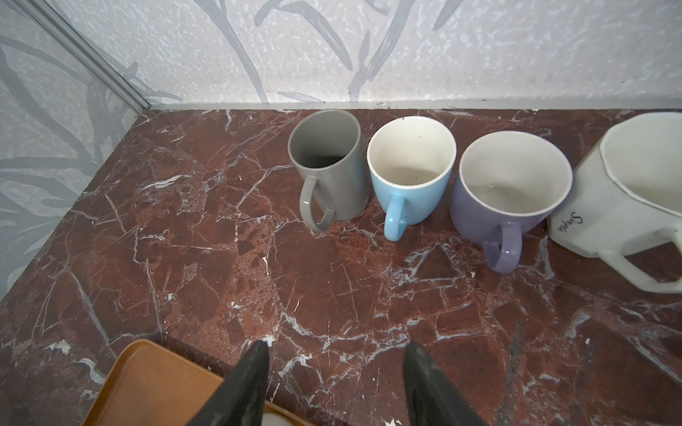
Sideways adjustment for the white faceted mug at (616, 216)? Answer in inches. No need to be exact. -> 8 in right
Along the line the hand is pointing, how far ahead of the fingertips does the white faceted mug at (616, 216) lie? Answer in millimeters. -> 96 mm
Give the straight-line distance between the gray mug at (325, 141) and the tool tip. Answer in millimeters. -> 242 mm
